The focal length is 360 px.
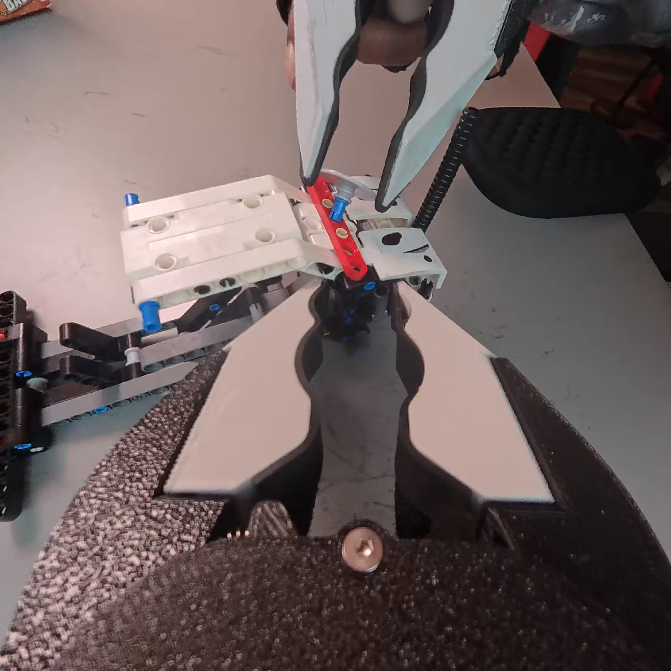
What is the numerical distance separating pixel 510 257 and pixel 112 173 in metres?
0.278

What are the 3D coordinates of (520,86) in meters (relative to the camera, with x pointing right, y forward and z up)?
(0.208, 0.371, 0.278)

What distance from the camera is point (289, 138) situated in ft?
0.922

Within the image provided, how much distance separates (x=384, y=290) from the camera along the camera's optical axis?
14.5 centimetres

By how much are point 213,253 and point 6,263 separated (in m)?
0.158

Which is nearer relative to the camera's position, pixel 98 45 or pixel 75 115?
pixel 75 115

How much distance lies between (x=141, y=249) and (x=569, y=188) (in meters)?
0.300

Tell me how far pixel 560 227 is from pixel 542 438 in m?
0.265

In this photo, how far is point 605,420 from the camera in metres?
0.197

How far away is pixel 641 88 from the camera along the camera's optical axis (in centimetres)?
172.1

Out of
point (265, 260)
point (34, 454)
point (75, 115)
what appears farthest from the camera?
point (75, 115)

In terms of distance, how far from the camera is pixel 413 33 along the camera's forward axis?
0.543ft

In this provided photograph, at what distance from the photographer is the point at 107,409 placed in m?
0.172

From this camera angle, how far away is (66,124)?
258 mm

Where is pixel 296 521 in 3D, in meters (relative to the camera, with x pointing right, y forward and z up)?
(-0.016, 0.158, -0.079)

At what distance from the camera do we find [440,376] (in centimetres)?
8.7

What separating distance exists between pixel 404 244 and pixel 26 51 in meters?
0.361

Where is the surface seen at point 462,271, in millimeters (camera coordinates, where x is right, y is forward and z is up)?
(88, 237, 44)

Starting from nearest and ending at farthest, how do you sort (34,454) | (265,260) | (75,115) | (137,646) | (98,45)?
(137,646) → (265,260) → (34,454) → (75,115) → (98,45)

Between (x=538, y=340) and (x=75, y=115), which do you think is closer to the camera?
(x=538, y=340)

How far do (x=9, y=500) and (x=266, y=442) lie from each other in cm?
13.5

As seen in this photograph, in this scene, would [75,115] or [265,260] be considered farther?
[75,115]

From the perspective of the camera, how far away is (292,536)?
0.059m
